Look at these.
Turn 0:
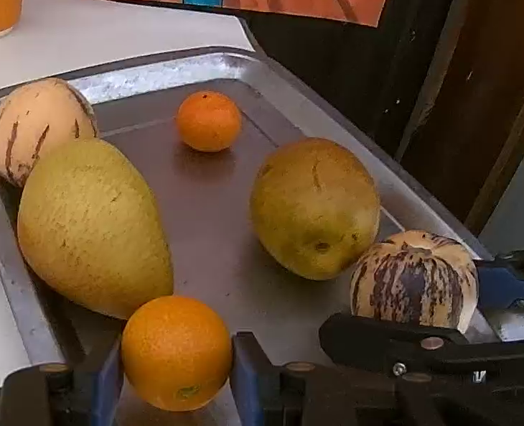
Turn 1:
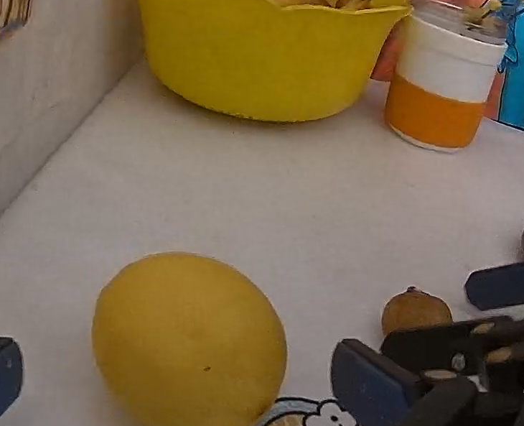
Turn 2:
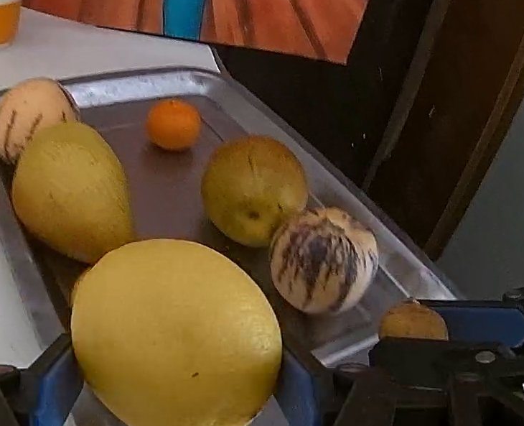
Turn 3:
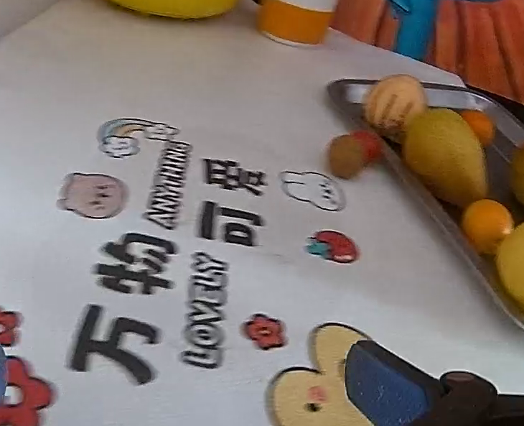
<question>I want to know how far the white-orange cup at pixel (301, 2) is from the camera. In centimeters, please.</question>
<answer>51.0</answer>
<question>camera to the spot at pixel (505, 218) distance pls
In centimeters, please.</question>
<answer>29.7</answer>
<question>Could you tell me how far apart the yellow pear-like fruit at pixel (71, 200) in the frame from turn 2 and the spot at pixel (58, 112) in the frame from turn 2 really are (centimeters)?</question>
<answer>7.3</answer>
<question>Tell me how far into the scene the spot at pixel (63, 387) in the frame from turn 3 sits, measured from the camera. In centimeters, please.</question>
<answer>16.4</answer>
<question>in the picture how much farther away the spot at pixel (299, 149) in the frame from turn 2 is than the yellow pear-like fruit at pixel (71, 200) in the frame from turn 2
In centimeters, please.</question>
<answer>13.0</answer>
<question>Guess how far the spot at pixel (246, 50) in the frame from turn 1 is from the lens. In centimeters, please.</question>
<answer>30.3</answer>
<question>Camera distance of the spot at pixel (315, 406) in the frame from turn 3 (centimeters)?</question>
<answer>19.0</answer>
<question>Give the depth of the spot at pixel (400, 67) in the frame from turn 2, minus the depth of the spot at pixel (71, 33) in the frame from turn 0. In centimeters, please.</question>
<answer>60.2</answer>
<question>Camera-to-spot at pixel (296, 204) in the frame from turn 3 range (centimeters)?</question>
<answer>29.9</answer>
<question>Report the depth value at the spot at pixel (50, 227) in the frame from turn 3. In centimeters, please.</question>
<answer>22.4</answer>
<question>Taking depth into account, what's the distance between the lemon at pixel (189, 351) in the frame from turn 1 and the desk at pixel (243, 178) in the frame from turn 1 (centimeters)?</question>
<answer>17.6</answer>
